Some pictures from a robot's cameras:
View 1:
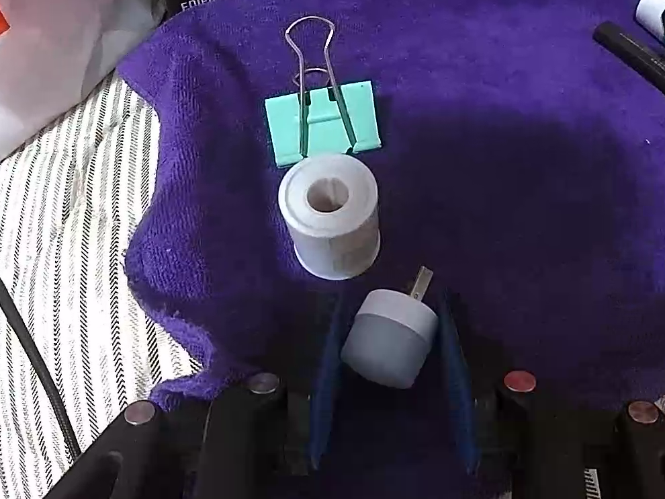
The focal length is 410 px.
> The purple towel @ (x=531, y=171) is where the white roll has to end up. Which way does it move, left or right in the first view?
right
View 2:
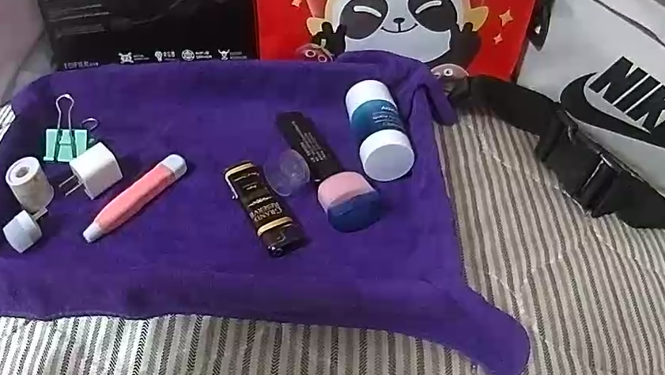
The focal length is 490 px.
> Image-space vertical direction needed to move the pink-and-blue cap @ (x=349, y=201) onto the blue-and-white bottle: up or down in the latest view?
up
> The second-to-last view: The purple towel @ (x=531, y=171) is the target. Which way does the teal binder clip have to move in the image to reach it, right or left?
right
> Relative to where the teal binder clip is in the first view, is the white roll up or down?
down
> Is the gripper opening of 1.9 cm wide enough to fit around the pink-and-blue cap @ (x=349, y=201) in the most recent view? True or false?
false
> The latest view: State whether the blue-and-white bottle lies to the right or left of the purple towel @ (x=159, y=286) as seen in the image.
right
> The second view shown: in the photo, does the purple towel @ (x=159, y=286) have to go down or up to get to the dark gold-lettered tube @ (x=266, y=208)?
up
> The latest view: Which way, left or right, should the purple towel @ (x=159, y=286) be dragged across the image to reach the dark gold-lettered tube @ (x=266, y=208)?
right
